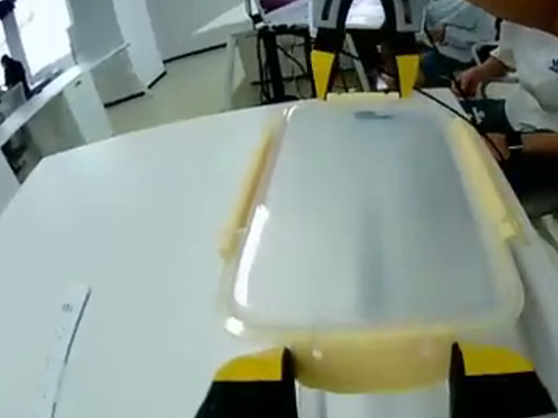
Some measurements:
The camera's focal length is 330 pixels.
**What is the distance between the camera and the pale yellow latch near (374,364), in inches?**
Depth: 4.1 inches.

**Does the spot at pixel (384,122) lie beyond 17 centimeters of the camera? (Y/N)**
Y

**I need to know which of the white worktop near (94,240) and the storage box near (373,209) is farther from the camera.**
The white worktop is farther.

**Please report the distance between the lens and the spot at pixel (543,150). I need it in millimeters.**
565 millimeters from the camera.

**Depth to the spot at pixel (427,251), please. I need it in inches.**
I'd estimate 5.6 inches.

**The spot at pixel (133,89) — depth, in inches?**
The spot at pixel (133,89) sits about 140.6 inches away.

